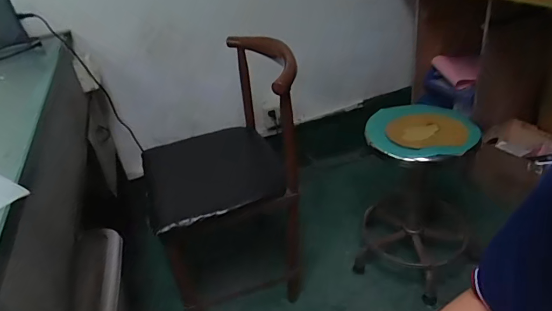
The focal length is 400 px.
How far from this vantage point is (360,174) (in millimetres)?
1475

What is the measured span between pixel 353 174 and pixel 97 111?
88.4cm

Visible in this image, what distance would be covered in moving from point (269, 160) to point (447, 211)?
1.926ft

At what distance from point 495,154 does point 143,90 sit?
1.111 metres

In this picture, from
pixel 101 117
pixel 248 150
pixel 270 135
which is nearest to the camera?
pixel 101 117

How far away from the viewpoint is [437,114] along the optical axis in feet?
3.377

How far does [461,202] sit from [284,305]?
0.645 m

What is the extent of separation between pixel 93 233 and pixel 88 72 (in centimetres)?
41.8

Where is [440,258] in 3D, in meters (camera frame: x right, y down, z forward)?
(0.428, 0.267, 1.040)

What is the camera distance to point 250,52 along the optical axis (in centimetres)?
104.4

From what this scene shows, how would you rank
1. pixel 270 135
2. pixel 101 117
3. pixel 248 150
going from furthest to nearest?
pixel 270 135 > pixel 248 150 > pixel 101 117

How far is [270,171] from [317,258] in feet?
1.014

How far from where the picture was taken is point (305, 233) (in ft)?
4.022

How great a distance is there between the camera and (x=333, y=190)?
1415mm

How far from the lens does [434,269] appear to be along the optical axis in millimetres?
1051

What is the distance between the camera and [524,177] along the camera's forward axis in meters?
1.235

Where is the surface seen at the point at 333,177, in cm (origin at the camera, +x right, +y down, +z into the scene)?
(20.9, 8.1, 145.4)

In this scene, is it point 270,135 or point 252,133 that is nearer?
point 252,133

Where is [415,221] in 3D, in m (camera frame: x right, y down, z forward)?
(0.443, 0.212, 1.271)

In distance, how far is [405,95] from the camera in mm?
1697

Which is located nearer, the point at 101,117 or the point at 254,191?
the point at 101,117

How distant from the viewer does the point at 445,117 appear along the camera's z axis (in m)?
1.022
